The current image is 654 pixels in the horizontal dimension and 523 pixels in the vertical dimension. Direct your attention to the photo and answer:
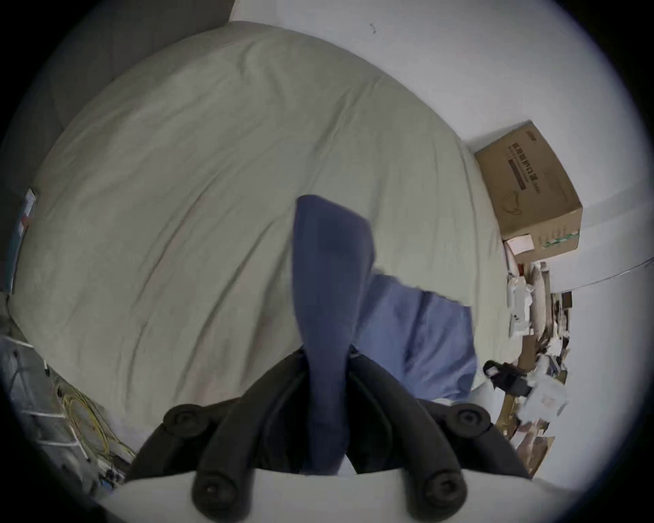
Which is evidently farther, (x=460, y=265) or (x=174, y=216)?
(x=460, y=265)

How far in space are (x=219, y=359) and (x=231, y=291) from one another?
0.066 metres

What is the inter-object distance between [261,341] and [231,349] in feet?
0.100

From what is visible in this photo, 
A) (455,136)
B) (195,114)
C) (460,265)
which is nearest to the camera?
(195,114)

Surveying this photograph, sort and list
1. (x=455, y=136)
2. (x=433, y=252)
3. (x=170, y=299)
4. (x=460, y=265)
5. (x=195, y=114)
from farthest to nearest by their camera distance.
(x=455, y=136) → (x=460, y=265) → (x=433, y=252) → (x=195, y=114) → (x=170, y=299)

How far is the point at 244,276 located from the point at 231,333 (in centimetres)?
5.5

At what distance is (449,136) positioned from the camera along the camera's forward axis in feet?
2.127

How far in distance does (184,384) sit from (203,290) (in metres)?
0.095

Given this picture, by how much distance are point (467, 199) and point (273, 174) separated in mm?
605

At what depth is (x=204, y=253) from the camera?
160mm

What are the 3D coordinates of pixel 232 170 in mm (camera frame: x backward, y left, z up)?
(-188, 108, 105)

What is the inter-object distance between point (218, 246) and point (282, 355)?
123mm

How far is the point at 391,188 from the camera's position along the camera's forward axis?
304mm

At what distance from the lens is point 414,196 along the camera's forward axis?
33.2 centimetres

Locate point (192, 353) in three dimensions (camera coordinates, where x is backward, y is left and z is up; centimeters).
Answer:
(-13.6, 12.3, -8.3)

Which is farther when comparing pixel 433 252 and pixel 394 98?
pixel 394 98

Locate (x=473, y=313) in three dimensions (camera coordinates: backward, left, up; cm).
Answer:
(-36.9, -34.9, -12.2)

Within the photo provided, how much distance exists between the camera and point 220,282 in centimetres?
16.3

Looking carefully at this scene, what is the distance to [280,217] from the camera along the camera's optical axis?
20.3 centimetres

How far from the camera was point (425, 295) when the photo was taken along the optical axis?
28.5 cm

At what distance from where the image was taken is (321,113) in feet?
0.898

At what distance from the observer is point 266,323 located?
17.4 cm

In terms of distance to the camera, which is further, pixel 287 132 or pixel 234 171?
pixel 287 132
